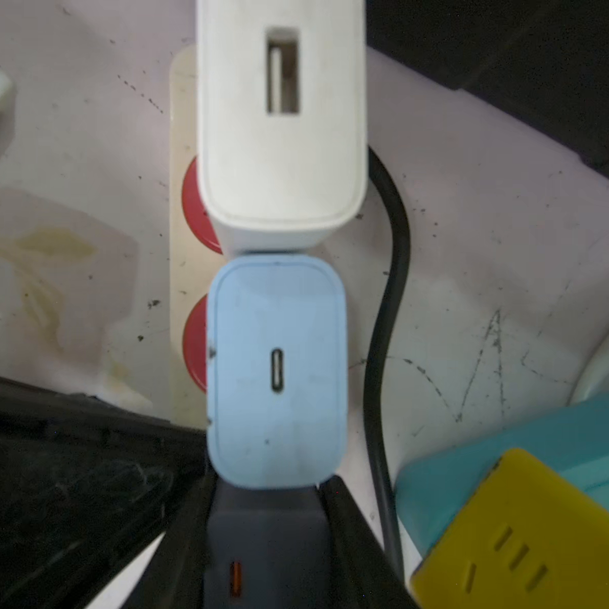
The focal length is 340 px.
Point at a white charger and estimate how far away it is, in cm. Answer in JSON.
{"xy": [282, 52], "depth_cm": 5.9}
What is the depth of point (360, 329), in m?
0.15
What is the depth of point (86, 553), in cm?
7.5
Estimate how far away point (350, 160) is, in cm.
5.7
